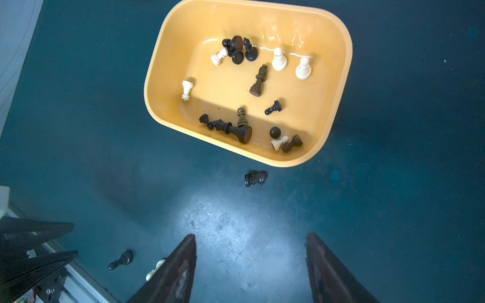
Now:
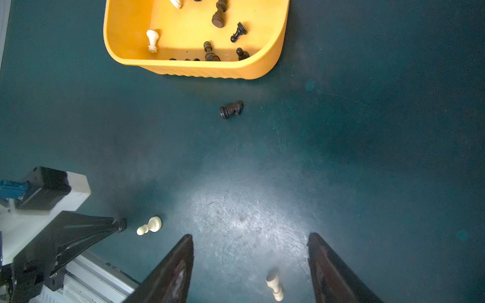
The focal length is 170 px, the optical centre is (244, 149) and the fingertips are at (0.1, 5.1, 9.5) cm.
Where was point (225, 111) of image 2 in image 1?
[250, 180]
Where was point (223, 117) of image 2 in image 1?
[246, 185]
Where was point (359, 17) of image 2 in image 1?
[391, 124]
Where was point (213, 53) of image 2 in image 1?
[246, 122]
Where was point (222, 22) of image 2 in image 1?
[259, 93]
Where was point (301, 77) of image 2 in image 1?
[327, 166]
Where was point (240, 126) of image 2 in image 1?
[261, 195]
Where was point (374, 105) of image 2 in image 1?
[393, 212]
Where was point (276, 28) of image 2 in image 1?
[320, 140]
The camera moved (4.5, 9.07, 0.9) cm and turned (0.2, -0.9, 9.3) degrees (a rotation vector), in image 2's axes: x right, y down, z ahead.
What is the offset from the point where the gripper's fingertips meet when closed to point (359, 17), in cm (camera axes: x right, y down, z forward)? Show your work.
Match in image 1: (391, 124)
Lens distortion: small, but non-square pixels can throw off triangulation
Estimated depth: about 20.5 cm
Right of the camera: about 13.9 cm
Down from the camera: about -14.9 cm
From the fingertips = (right, down, depth) - fingertips = (13.9, -14.9, 20.5) - (0.1, 5.1, 9.5) = (13.8, -20.0, 11.0) cm
If I closed now, would that point be between the fingertips? no
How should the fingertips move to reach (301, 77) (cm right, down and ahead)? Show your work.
Match in image 1: (327, 166)
Lens distortion: small, but non-square pixels can throw off triangulation
Estimated depth: about 22.2 cm
Right of the camera: about 7.4 cm
Down from the camera: about -8.7 cm
From the fingertips = (right, down, depth) - fingertips = (7.4, -8.7, 22.2) - (0.1, 5.1, 9.5) = (7.3, -13.8, 12.7) cm
If I closed now, would that point be between the fingertips? no
